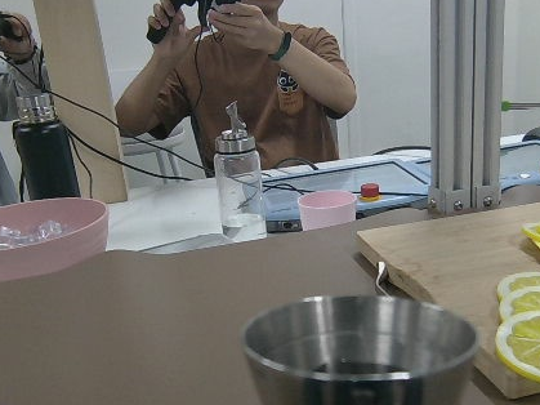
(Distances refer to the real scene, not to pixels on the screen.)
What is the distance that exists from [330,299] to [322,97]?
4.328ft

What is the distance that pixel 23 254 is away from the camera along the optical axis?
65.1cm

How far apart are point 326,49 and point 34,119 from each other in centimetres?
85.8

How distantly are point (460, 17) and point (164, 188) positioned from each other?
31.28 inches

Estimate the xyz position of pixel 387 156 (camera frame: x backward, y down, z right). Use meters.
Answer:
(-1.275, -0.098, 0.251)

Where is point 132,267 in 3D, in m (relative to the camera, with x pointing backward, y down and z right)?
(-0.540, 0.058, -0.122)

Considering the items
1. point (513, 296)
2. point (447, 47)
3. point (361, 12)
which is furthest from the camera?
point (361, 12)

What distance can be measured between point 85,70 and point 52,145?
25.8 centimetres

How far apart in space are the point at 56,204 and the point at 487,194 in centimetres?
55.5

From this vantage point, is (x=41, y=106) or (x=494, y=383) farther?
(x=41, y=106)

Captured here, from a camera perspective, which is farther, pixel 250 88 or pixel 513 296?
pixel 250 88

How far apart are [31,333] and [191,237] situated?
0.41 meters

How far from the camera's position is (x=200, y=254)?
0.56 meters

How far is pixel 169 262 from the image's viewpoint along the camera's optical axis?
1.784 feet

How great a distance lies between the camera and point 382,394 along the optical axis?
133mm

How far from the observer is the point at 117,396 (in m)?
0.35

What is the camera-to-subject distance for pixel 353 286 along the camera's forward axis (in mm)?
459

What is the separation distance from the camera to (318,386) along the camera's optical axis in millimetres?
136

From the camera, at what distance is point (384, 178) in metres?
1.01

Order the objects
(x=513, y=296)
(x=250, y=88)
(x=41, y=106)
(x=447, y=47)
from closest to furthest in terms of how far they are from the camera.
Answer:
(x=513, y=296) < (x=447, y=47) < (x=41, y=106) < (x=250, y=88)

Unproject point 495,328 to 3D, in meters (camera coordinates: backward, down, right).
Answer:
(-0.345, 0.074, 0.133)

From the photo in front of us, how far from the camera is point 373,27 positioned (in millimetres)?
2524

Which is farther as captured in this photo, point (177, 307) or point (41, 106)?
point (41, 106)
